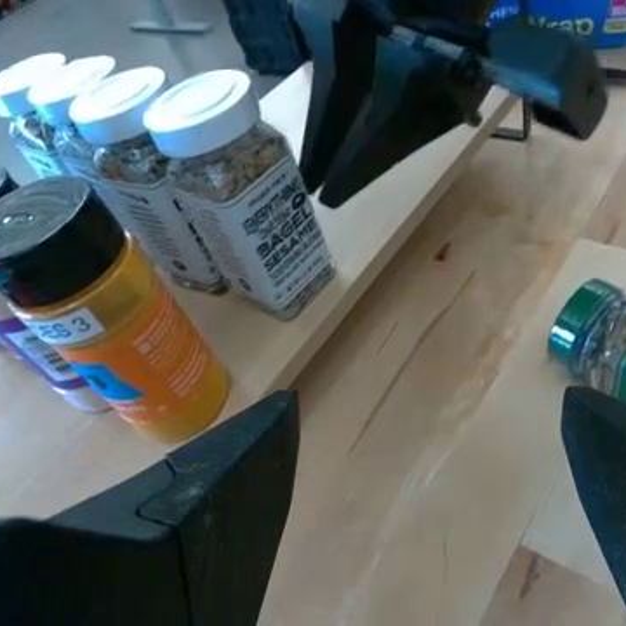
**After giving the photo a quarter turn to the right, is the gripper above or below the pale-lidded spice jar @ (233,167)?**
below

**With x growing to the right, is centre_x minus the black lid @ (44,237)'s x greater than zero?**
yes

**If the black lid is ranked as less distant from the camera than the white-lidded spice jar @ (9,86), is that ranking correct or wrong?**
correct

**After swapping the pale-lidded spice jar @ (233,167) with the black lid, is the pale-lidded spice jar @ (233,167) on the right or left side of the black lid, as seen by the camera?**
left

